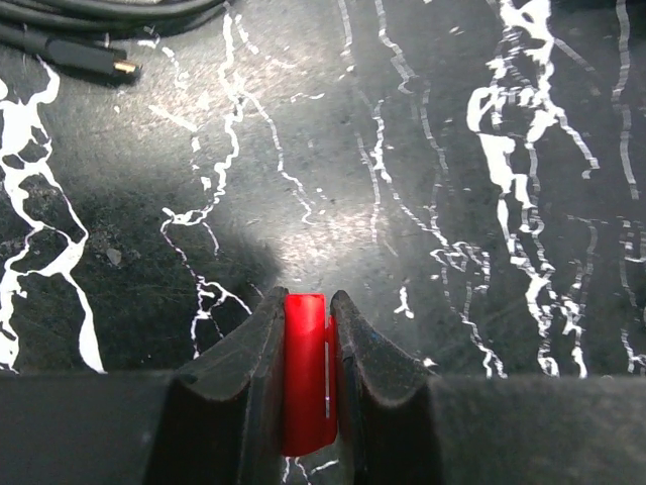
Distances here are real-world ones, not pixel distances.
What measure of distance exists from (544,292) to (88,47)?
0.23m

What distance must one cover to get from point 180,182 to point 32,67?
58mm

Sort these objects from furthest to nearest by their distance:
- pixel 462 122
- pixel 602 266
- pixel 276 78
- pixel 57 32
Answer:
pixel 602 266 → pixel 462 122 → pixel 276 78 → pixel 57 32

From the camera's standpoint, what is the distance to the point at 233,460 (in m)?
0.06

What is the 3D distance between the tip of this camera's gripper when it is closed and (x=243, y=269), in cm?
3.8

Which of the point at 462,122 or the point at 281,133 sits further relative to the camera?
the point at 462,122

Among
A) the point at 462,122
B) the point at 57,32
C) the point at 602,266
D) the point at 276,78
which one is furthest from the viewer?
the point at 602,266

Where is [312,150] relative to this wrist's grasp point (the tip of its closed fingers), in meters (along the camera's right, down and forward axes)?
(0.000, -0.057, 0.028)

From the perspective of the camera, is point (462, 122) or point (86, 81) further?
point (462, 122)

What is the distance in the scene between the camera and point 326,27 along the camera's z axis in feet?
0.56

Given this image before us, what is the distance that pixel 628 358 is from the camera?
0.27 meters

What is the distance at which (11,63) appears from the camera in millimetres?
136

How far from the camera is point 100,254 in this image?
15.4 cm

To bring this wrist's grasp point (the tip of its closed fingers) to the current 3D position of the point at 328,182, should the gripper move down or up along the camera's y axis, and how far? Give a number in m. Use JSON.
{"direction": "up", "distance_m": 0.044}

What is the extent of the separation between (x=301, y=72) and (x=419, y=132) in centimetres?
5.9

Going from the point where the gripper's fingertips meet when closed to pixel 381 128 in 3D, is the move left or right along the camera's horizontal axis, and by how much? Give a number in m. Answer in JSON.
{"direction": "right", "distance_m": 0.030}

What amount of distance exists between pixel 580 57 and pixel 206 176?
0.649 feet

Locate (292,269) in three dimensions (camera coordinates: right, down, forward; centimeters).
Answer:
(-1.3, 1.1, 18.1)

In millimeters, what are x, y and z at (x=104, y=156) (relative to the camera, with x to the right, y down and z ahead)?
(-76, -30, 150)

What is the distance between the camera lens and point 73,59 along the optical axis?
132mm

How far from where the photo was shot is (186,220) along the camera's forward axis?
0.16m

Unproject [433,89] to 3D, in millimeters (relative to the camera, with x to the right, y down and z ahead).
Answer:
(49, -68, 194)

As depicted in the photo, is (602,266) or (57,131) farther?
(602,266)

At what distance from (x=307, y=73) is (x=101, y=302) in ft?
0.38

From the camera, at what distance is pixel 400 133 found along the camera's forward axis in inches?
7.52

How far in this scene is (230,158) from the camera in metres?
0.17
